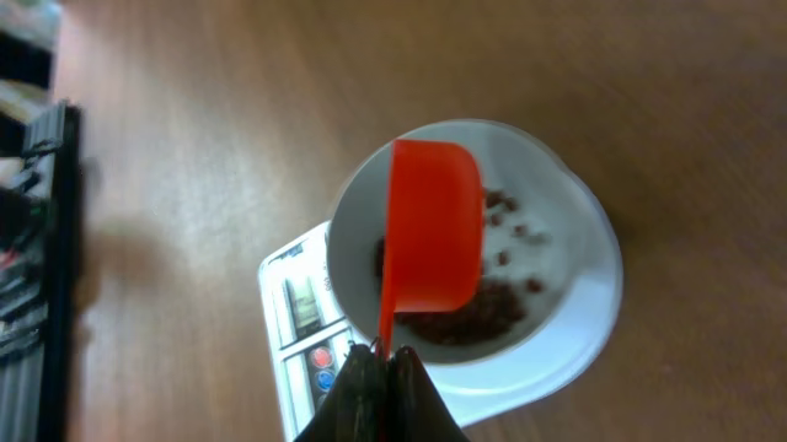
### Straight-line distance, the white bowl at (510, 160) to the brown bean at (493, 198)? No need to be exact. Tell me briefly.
approx 0.03 metres

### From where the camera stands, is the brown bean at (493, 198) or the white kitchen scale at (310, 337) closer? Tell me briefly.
Looks like the brown bean.

